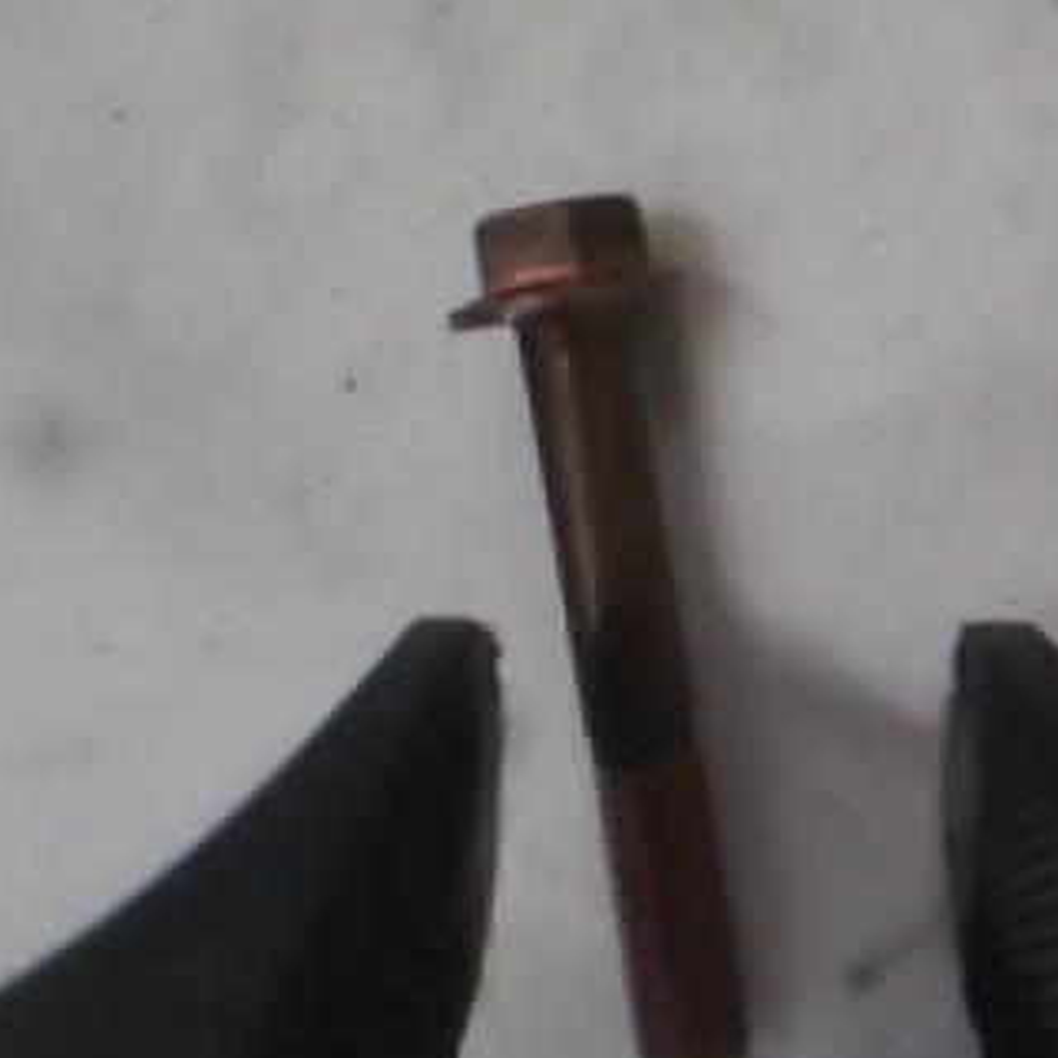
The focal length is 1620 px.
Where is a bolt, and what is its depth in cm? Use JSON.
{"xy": [570, 269], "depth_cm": 13.4}
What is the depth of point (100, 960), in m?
0.07
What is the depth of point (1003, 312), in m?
0.14
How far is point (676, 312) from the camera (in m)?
0.15
